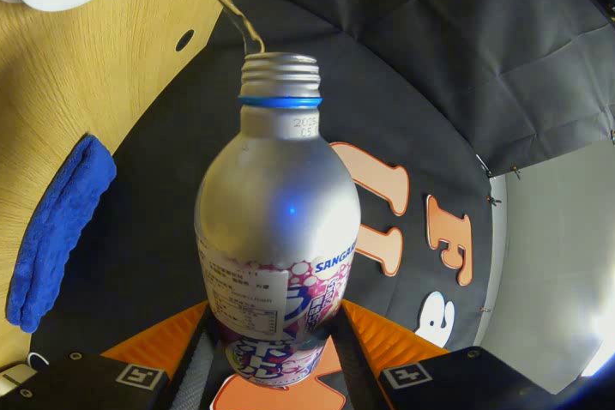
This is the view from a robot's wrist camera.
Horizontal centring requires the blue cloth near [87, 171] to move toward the right.
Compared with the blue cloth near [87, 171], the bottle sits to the right in the photo.
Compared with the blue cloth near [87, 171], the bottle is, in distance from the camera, closer.
